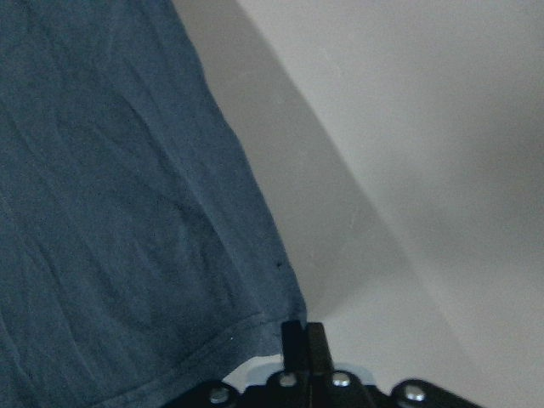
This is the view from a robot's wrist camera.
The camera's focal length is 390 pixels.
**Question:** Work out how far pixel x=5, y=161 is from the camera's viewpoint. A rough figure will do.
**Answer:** 216 millimetres

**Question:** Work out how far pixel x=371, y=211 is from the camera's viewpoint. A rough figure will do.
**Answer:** 215 millimetres

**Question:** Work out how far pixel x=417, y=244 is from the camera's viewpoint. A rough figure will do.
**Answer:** 215 millimetres

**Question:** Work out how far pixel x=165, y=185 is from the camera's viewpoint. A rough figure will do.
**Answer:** 214 millimetres

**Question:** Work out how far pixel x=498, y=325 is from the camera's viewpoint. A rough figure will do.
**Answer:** 218 millimetres

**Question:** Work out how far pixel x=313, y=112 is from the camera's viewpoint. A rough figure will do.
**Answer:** 209 millimetres

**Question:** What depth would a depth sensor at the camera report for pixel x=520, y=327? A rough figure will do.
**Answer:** 216 millimetres

